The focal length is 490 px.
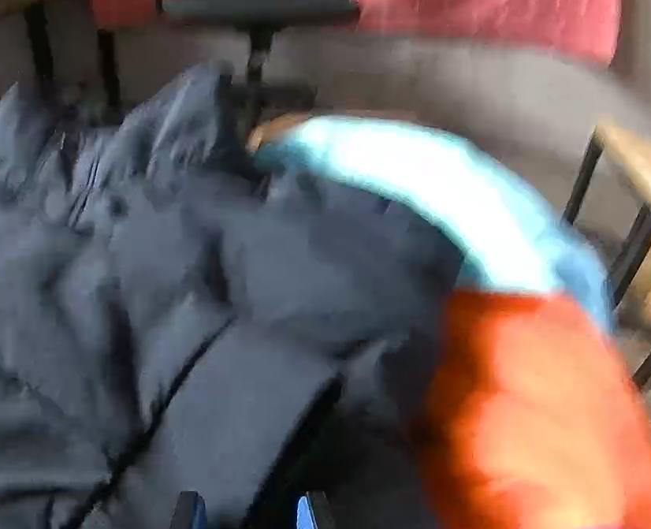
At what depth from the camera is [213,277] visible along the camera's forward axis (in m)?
0.218

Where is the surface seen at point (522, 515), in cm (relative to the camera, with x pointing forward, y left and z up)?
(17.8, -9.0, -10.1)

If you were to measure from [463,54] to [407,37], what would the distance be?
0.211 m

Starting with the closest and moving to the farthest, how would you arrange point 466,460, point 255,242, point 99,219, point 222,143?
1. point 466,460
2. point 255,242
3. point 99,219
4. point 222,143

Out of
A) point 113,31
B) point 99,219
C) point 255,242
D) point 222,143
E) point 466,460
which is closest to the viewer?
point 466,460

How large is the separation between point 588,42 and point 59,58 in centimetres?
200.2

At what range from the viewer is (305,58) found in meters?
1.716

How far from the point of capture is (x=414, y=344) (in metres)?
0.209

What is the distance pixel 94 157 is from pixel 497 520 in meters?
0.368

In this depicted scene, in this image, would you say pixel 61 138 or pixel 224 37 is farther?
pixel 224 37

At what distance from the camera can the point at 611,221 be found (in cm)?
147.7

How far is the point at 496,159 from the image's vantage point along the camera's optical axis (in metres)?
1.669

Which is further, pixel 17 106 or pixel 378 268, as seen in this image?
pixel 17 106

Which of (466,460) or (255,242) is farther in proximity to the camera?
(255,242)

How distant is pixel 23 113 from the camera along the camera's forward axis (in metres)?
0.359

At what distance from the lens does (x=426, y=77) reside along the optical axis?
5.614 feet

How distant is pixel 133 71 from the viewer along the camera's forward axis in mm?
1722

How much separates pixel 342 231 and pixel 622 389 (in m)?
0.205

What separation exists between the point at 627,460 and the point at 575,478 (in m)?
0.049

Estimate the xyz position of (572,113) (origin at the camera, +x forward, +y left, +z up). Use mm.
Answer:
(1689, -979, 647)

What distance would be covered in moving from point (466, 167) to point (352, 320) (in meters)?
0.254

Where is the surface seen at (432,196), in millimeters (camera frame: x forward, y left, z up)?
(366, -82, 54)

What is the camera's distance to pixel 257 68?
55.10 inches
